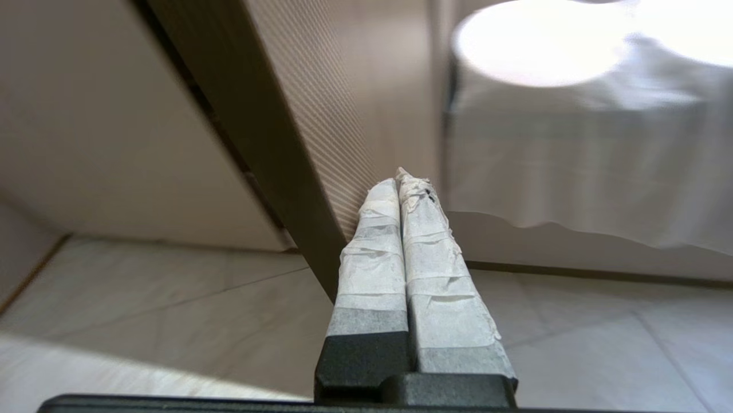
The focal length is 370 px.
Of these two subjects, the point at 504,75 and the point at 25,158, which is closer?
the point at 504,75

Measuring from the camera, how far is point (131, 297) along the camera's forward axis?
1074 mm

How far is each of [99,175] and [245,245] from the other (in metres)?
0.386

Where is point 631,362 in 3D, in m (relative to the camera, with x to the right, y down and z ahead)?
(0.529, 0.309, 0.726)

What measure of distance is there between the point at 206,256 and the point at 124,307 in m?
0.261

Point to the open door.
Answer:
[308, 114]

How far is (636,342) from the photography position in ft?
2.450

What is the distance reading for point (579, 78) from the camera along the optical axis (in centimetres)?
52.0

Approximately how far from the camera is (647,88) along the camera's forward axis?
0.511 meters

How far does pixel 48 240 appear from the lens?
1.244 metres

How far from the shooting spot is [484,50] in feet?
1.935

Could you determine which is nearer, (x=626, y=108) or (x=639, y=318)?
(x=626, y=108)

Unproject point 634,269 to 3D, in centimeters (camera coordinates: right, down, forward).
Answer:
(57.1, 13.4, 77.8)

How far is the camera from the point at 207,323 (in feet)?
3.186

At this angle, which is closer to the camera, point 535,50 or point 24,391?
point 535,50

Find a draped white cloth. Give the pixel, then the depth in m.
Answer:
[578,166], 0.586 m

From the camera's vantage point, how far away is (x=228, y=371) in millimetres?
874

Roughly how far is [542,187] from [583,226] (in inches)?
4.98

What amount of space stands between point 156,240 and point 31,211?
0.464m
